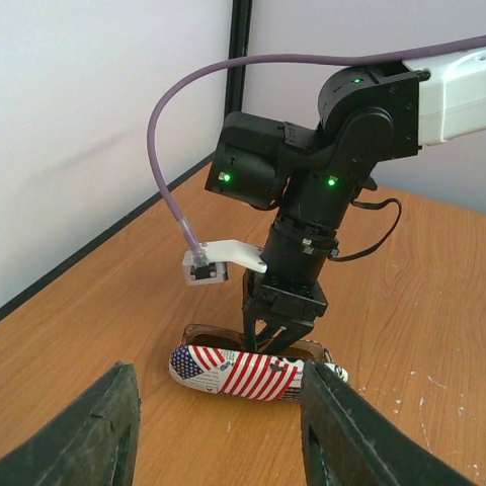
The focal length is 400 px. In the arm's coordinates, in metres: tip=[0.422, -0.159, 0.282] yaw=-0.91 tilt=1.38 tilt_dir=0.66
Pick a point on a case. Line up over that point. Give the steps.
Case: pixel (232, 373)
Where the gripper would land: below the picture
Gap right in the picture: about 0.019 m
Gap up in the picture: about 0.160 m
Picture right, in the arm's axes = (cos(yaw), sin(yaw)) = (cos(-0.91), sin(-0.91)) = (0.614, -0.790)
Picture up, in the arm's axes = (-sin(yaw), cos(yaw)) = (0.790, 0.614)
Move = gap right * picture right + gap up * picture up = 0.019 * (0.614, -0.790) + 0.160 * (0.790, 0.614) = (0.138, 0.083) m
Goal = tip + move = (0.422, -0.159) + (0.138, 0.083) = (0.560, -0.076) m
Length of the move = sqrt(0.138^2 + 0.083^2) = 0.161 m
Lined up to begin with (within 0.02 m)? 0.161 >= 0.02, so no
